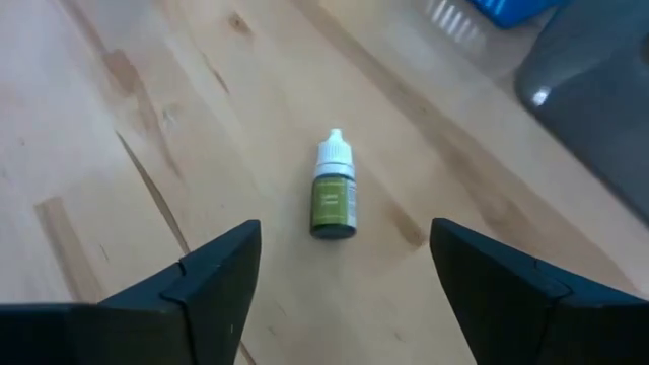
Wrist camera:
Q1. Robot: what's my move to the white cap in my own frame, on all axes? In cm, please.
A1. Left by 0.5 cm, up by 1.9 cm and forward by 4.2 cm.

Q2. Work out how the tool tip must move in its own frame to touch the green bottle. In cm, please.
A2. Left by 0.5 cm, up by 0.9 cm and forward by 2.8 cm.

